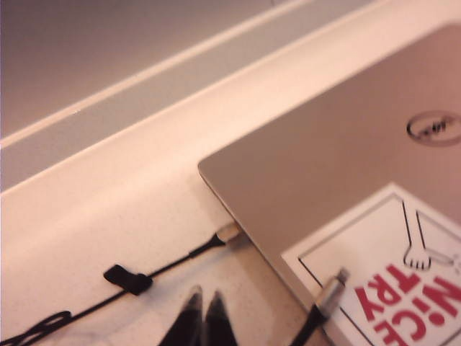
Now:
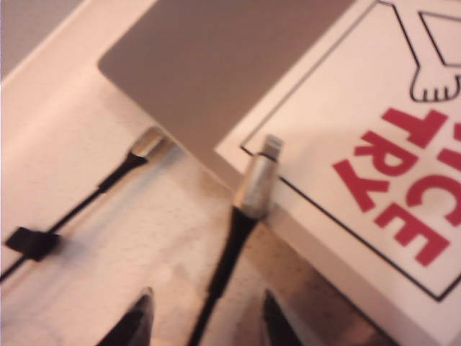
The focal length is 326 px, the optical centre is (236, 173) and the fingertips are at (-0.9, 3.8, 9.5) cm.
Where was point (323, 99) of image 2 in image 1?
[354, 245]
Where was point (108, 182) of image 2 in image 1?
[196, 252]
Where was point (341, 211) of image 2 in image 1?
[356, 318]
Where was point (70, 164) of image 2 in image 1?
[159, 227]
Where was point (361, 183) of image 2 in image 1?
[369, 304]
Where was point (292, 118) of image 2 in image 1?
[334, 251]
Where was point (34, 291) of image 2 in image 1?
[123, 317]
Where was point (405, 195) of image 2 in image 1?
[392, 318]
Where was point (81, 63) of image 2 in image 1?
[173, 150]
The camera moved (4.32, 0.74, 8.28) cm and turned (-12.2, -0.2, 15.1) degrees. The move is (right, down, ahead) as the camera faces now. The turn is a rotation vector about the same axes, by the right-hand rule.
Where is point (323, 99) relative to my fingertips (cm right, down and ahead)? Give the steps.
In image 1: (354, 245)
Lens distortion: small
With the camera's turn undone = (354, 245) rotated by (12.2, 0.2, -15.1) degrees = (359, 143)
Disparity in y = 143 - 99 = 44 px
Pixels from centre = 143 - 173 = -30 px
Depth = (focal length * move down - pixels from centre * move ahead) / disparity = (326 * 0.74 - (-30) * 8.28) / 44 = (241.24 - (-248.4)) / 44 = 489.64 / 44 = 11.1 cm
Right of the camera = (x - centre x) * depth / focal length = (323 - 236) * 11.1 / 326 = 3.0 cm
Down from the camera = (y - centre y) * depth / focal length = (99 - 173) * 11.1 / 326 = -2.5 cm
From the fingertips = (right, down, depth) - fingertips = (3.0, -2.5, 11.1) - (-0.9, 3.8, 9.5) = (3.9, -6.3, 1.6) cm
If I closed now, would that point be between the fingertips? no
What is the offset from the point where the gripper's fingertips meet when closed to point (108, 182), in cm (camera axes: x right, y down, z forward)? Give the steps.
In image 1: (196, 252)
Lens distortion: small
With the camera's turn undone = (196, 252) rotated by (12.2, 0.2, -15.1) degrees = (211, 189)
Disparity in x = 211 - 108 = 103 px
Pixels from centre = 211 - 236 = -25 px
Depth = (focal length * move right - pixels from centre * move ahead) / disparity = (326 * 4.32 - (-25) * 8.28) / 103 = (1408.32 - (-207)) / 103 = 1615.32 / 103 = 15.7 cm
Right of the camera = (x - centre x) * depth / focal length = (108 - 236) * 15.7 / 326 = -6.2 cm
Down from the camera = (y - centre y) * depth / focal length = (182 - 173) * 15.7 / 326 = 0.4 cm
From the fingertips = (right, down, depth) - fingertips = (-6.2, 0.4, 15.7) - (-0.9, 3.8, 9.5) = (-5.3, -3.4, 6.2) cm
If I closed now, would that point be between the fingertips? no
